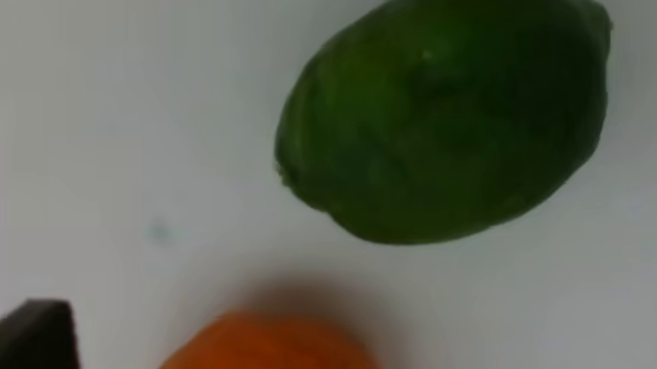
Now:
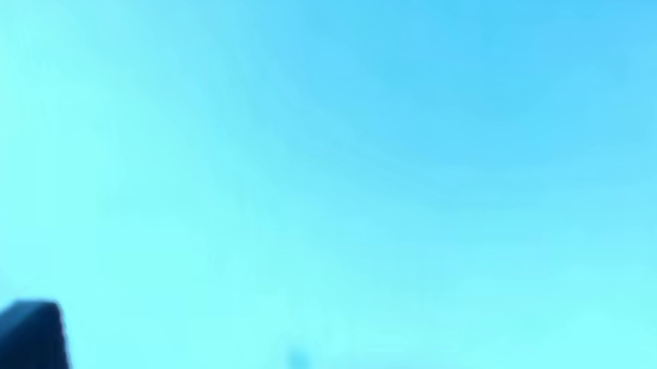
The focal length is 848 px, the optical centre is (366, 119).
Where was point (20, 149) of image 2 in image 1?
out of view
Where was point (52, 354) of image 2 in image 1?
on the gripper
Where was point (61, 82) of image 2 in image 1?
out of view
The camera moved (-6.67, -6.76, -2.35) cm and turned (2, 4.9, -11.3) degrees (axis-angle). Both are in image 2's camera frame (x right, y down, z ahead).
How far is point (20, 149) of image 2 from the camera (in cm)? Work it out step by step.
In image 1: out of view, so can't triangulate
Depth: about 27.1 cm
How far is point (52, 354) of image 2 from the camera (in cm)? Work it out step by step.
In image 1: it moves with the camera, so can't triangulate
Depth: about 11.4 cm
